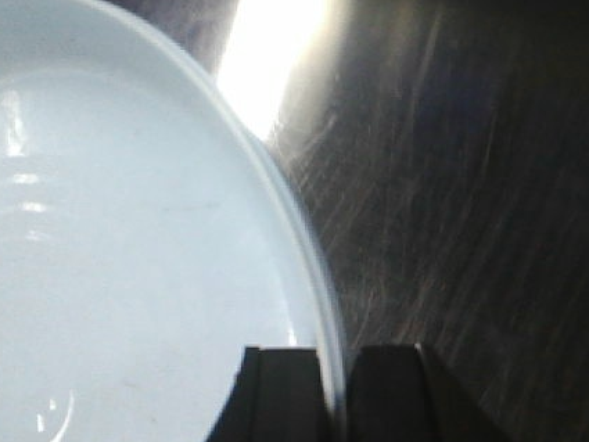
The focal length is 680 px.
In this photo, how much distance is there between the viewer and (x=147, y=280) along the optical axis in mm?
184

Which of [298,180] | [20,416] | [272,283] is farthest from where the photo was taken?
[298,180]

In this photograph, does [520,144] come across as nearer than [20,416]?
No

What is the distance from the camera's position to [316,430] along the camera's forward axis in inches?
3.61

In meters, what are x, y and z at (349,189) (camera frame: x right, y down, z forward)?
(0.027, -0.016, 0.334)

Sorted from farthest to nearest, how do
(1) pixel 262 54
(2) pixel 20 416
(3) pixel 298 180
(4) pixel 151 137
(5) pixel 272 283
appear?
1. (1) pixel 262 54
2. (3) pixel 298 180
3. (2) pixel 20 416
4. (4) pixel 151 137
5. (5) pixel 272 283

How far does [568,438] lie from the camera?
26.3cm

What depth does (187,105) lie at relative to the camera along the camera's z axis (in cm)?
14.6

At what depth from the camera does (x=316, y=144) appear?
0.347 metres

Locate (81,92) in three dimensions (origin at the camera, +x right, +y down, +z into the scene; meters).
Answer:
(-0.053, -0.032, 0.175)

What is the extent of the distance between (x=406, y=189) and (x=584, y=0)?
5.68 inches

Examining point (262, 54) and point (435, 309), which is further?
point (262, 54)

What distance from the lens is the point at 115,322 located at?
18.7 cm

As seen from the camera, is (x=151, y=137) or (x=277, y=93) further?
(x=277, y=93)

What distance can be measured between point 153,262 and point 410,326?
0.151m

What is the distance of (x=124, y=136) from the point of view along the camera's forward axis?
6.98 inches

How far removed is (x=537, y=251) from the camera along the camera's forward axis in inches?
11.79

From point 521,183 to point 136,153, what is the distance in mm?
201

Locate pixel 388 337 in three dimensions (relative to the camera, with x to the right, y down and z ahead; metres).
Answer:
(0.041, 0.051, 0.299)

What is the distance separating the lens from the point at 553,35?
348 mm

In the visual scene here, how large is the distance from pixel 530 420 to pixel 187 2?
0.297 meters

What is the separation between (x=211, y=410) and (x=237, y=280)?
0.106ft
